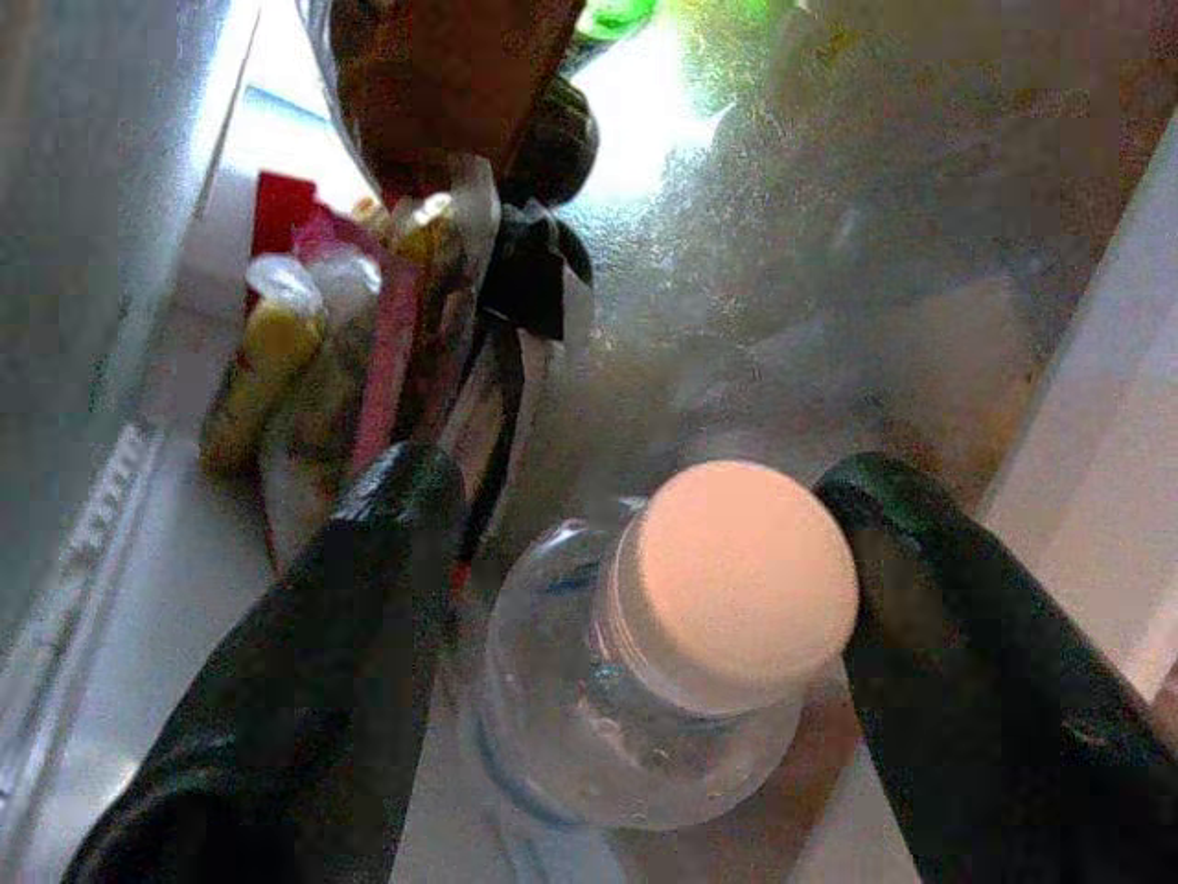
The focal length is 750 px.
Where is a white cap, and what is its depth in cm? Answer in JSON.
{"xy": [729, 599], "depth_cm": 8.1}
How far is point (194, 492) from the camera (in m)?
0.38
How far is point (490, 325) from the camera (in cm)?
29.7
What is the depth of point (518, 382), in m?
0.30
